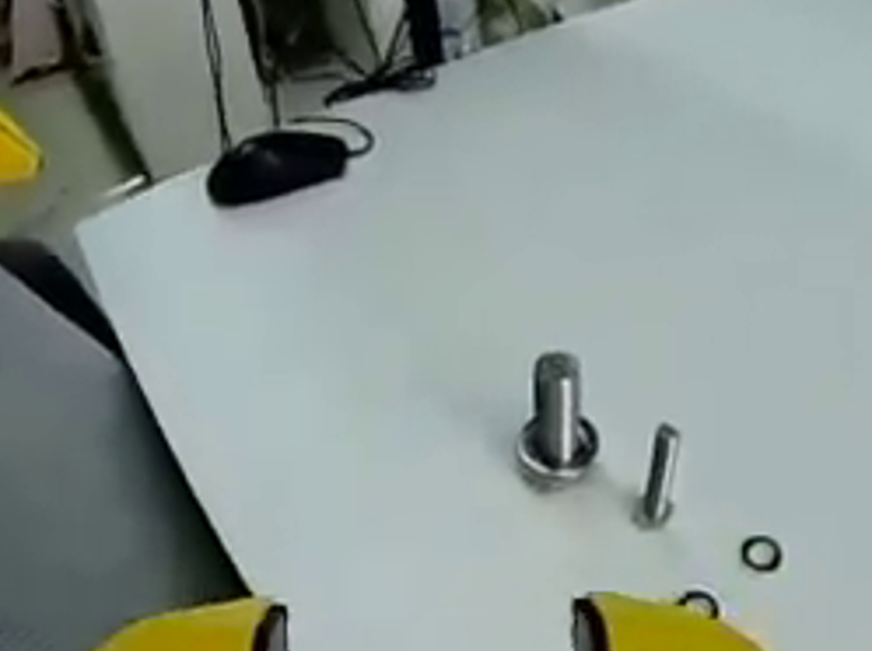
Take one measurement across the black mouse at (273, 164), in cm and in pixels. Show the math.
Real span: about 11.3 cm
Edges: (209, 184), (346, 142)
Apparent span = sqrt((346 - 209)^2 + (184 - 142)^2) = 143 px
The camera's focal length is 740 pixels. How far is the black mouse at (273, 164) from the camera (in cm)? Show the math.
Distance = focal length * real span / apparent span = 740 * 11.3 / 143 = 58.5 cm
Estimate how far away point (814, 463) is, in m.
0.302
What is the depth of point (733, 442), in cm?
32.2
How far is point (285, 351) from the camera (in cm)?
42.4
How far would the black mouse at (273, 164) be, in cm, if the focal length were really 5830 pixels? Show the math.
Distance = focal length * real span / apparent span = 5830 * 11.3 / 143 = 460.7 cm
